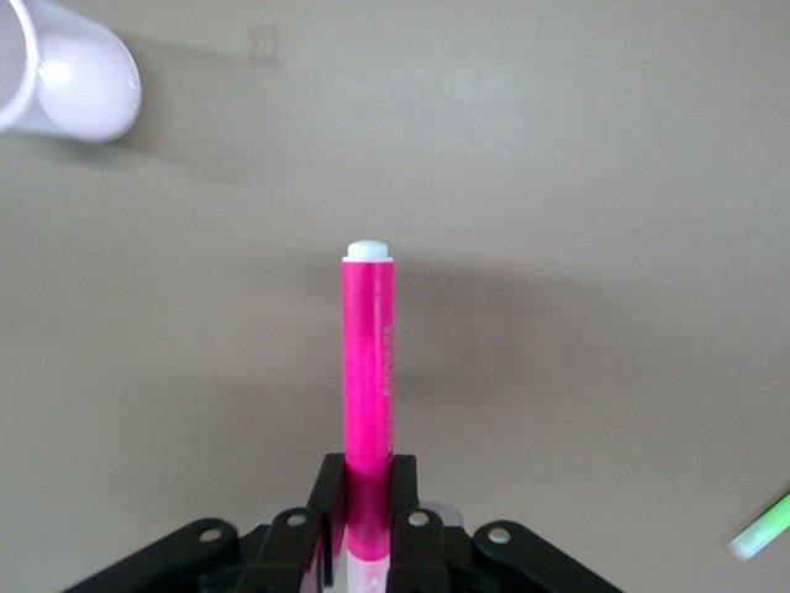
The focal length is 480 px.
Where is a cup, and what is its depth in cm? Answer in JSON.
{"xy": [69, 77], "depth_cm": 28.6}
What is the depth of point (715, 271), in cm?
34.5
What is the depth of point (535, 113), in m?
0.329
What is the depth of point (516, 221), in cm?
34.8
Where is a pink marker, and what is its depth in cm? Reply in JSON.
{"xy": [368, 268], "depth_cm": 13.1}
